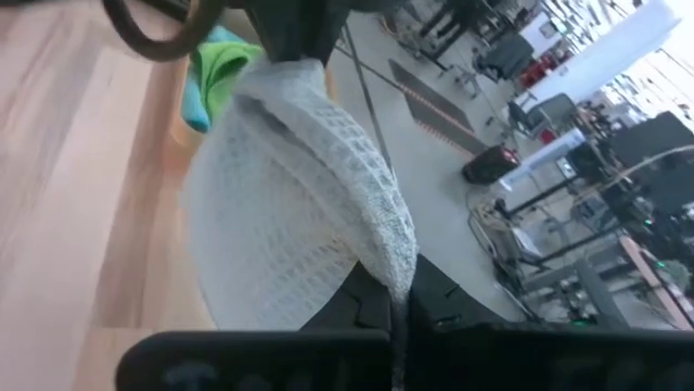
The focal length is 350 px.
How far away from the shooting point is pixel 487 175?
3329mm

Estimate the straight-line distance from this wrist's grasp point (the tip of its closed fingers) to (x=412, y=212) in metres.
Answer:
2.269

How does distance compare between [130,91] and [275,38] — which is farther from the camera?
[130,91]

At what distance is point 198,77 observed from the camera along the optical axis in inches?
12.73

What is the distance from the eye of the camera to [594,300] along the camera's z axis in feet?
7.632

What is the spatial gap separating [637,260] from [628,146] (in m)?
0.937

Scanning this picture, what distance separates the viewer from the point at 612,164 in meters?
2.601

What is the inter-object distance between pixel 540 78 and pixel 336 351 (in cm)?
580.2

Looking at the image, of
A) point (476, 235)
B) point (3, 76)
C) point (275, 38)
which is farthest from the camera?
point (476, 235)

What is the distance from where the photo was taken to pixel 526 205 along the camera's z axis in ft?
10.787

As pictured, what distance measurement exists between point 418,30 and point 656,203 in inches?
122.50

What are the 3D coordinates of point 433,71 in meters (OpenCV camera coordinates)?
(1.080, -1.622, 4.520)

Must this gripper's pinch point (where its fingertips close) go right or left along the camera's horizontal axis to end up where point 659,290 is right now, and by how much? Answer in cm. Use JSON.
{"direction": "right", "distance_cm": 183.6}

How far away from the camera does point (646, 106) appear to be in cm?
419.3

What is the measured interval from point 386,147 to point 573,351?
2.617 metres

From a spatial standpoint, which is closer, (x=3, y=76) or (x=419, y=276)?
(x=419, y=276)

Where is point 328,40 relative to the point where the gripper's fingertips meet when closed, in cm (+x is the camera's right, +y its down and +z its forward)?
(-2.0, -8.9, 4.9)

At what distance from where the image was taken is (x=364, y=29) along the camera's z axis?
369.5 cm

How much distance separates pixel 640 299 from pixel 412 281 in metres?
3.215

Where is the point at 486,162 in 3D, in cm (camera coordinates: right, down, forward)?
(128.2, -32.3, 328.2)

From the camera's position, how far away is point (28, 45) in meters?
0.289

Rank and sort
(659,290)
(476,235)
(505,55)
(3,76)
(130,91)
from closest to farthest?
(3,76) → (130,91) → (659,290) → (476,235) → (505,55)

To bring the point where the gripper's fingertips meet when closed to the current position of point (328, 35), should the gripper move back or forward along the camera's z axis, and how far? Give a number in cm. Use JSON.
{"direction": "forward", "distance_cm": 4.7}

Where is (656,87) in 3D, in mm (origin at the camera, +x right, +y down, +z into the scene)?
(3657, -1303, 4141)

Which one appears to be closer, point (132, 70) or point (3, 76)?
point (3, 76)

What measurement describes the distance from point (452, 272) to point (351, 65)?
1.891 meters

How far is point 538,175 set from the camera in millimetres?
3798
